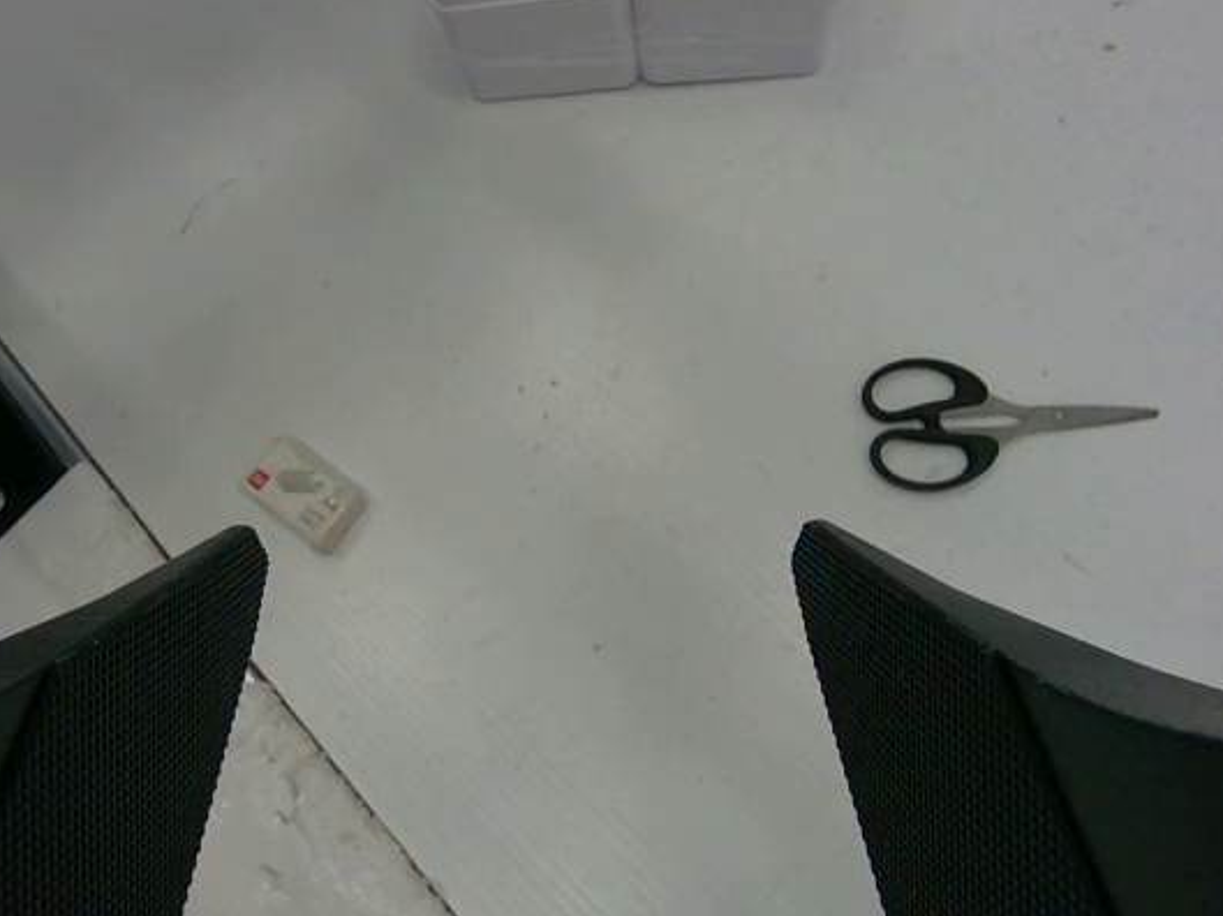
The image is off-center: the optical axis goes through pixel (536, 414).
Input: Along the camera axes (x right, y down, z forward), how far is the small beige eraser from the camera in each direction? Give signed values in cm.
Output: (-11.1, 3.1, 42.0)
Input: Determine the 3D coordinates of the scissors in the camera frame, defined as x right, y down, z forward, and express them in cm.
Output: (18.6, -0.6, 38.6)
